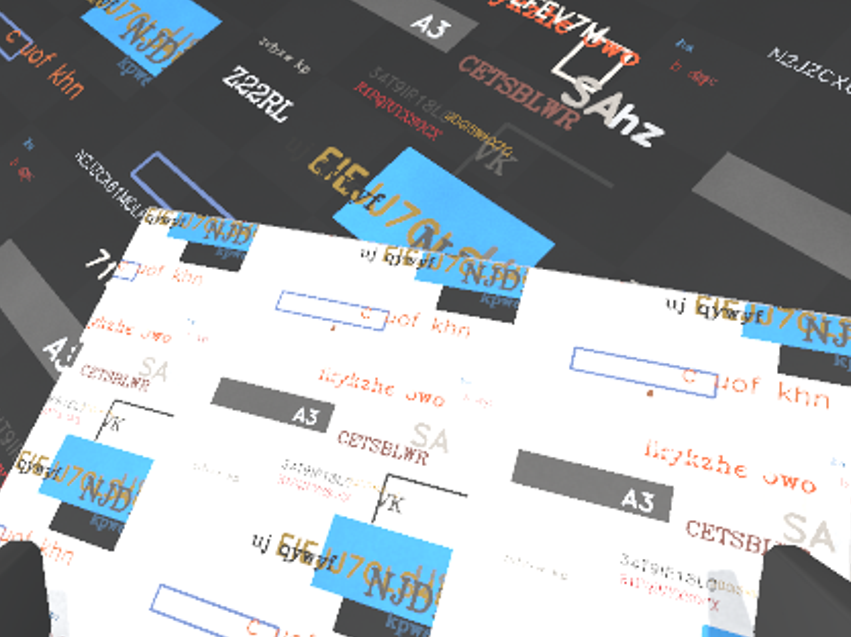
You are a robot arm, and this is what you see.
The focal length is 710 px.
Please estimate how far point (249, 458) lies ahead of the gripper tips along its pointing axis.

1.5 inches

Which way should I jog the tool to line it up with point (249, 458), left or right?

left

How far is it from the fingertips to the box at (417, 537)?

1.0 inches

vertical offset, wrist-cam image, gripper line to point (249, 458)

up by 0.1 inches

